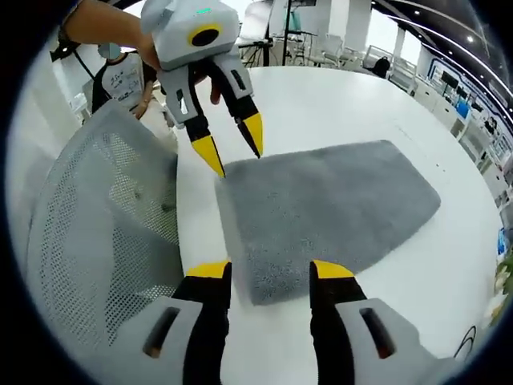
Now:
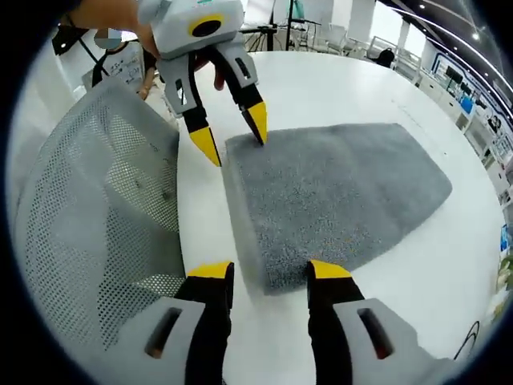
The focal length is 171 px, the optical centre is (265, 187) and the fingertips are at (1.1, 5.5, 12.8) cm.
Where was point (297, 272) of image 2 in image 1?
[281, 287]
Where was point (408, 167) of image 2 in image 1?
[396, 183]
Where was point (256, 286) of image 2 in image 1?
[248, 297]
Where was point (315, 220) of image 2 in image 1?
[298, 242]
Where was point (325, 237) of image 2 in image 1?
[307, 256]
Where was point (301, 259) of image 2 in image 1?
[284, 276]
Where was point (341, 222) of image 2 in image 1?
[323, 243]
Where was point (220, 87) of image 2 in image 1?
[216, 101]
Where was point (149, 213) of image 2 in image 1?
[150, 227]
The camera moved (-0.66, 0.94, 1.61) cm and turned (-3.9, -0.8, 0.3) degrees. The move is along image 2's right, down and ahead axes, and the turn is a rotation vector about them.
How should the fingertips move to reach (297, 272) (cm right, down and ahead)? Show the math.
Same point in image 1: (281, 287)
Lens distortion: too large to triangulate
Estimated depth: about 13.3 cm
Right of the camera: about 2.8 cm
Down from the camera: about 7.3 cm
Offset = (right, down, depth) - fingertips = (2.8, 7.3, 13.3) - (1.1, 5.5, 12.8) = (1.7, 1.8, 0.5) cm
Would the fingertips close on that exact spot? no
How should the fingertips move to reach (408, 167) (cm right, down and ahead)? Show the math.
Same point in image 1: (396, 183)
Lens distortion: too large to triangulate
Estimated depth: about 21.0 cm
Right of the camera: about 24.1 cm
Down from the camera: about -3.5 cm
Offset = (right, down, depth) - fingertips = (24.1, -3.5, 21.0) - (1.1, 5.5, 12.8) = (23.0, -9.0, 8.2) cm
Would the fingertips close on that exact spot? no
